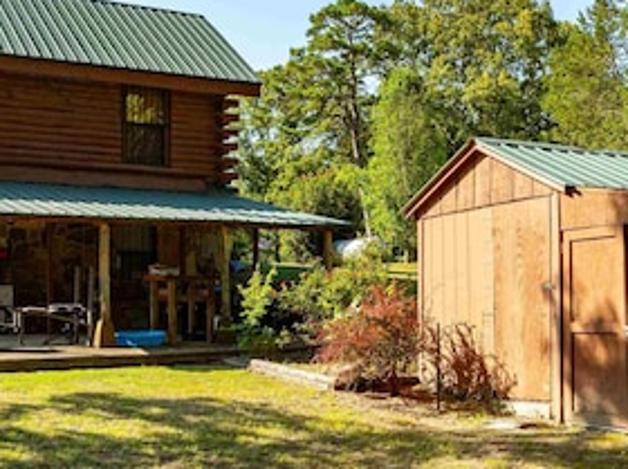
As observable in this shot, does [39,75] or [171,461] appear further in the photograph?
[39,75]

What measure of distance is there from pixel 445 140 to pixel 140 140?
16592mm

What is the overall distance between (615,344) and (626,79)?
20.0 meters

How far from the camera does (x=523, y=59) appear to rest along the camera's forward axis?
4169 cm

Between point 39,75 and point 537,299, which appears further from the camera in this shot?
point 39,75

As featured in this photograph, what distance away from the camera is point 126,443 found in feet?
23.8

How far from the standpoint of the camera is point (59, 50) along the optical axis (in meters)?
18.1

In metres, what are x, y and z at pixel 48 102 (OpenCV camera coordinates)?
(-5.23, -2.55, 17.82)

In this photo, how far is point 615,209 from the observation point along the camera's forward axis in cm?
789

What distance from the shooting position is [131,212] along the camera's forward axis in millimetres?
14638

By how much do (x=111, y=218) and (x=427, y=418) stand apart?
285 inches

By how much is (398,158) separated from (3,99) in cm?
1653

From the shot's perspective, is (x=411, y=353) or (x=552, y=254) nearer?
(x=552, y=254)

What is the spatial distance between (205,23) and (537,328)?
48.0 feet

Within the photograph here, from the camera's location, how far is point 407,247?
32272 mm

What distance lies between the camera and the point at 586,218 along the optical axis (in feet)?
27.1

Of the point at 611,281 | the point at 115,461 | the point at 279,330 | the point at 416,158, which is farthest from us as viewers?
the point at 416,158

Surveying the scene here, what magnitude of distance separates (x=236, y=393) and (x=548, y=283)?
3.94 metres

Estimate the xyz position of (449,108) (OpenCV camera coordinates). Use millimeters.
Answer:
(6130, -5552, 39500)

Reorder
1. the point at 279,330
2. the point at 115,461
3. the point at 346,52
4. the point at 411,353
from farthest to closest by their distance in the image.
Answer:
the point at 346,52 > the point at 279,330 > the point at 411,353 > the point at 115,461

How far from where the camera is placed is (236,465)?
258 inches

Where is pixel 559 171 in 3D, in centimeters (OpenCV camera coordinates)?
(258, -65, 909)

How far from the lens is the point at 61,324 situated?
16452mm
